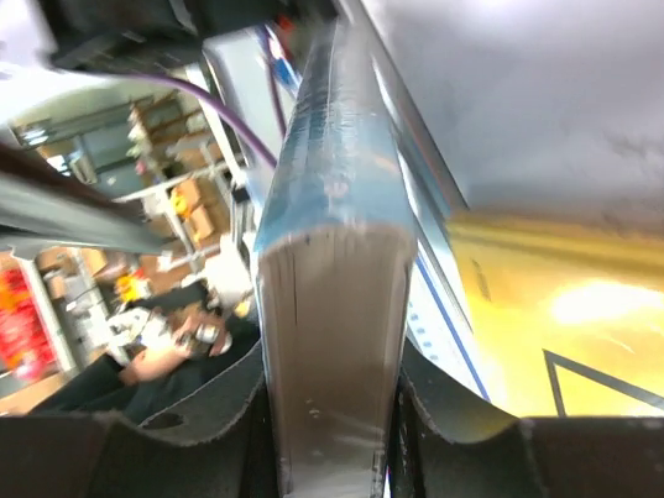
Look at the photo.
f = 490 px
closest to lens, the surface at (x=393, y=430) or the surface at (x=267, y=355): The surface at (x=267, y=355).
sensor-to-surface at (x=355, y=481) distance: 10.1 centimeters.
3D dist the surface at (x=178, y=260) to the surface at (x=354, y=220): 365.1 centimeters.
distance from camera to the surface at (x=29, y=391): 304.2 centimeters.
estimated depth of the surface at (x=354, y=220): 7.4 centimeters.
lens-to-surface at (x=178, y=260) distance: 354.7 centimeters.
